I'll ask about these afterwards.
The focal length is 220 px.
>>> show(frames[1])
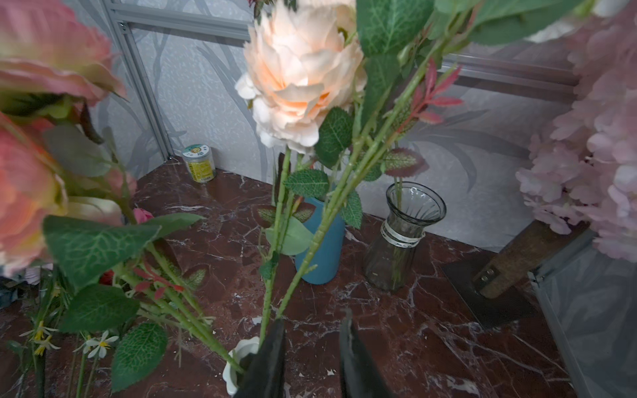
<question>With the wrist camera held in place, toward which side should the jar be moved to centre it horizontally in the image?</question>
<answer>right</answer>
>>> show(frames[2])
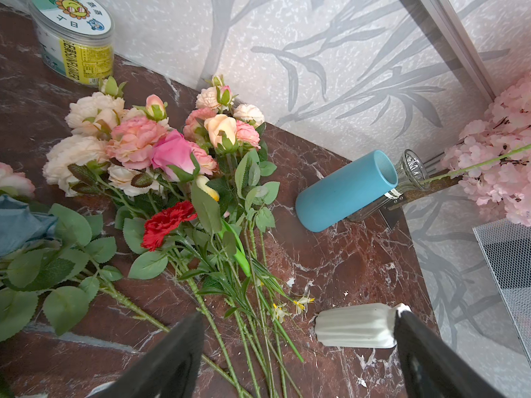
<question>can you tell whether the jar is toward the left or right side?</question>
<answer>left</answer>
